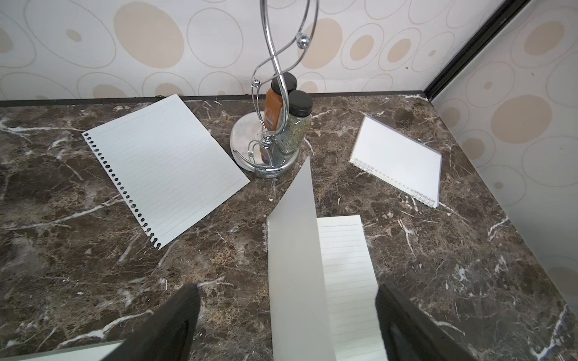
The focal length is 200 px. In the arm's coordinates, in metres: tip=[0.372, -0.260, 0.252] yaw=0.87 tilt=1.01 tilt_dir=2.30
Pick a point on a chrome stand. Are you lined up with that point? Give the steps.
Chrome stand: at (250, 149)
Going straight down, the gripper lands at: (253, 301)
Offset right in the image ~ -0.025 m
Offset up in the image ~ 0.237 m
Image right, in the arm's axes = (cos(yaw), sin(yaw)) = (cos(0.87), sin(0.87)) = (0.645, 0.764)
Image up, in the arm's axes = (-sin(yaw), cos(yaw)) = (-0.764, 0.645)
Move = offset right * image right + offset up * image up = -0.025 * (0.645, 0.764) + 0.237 * (-0.764, 0.645) = (-0.197, 0.134) m
Goal = tip + move = (0.372, -0.260) + (-0.197, 0.134) = (0.175, -0.126) m
Length of the move = sqrt((-0.197)**2 + 0.134**2) = 0.238 m
Lined up (within 0.02 m)? 0.238 >= 0.02, so no
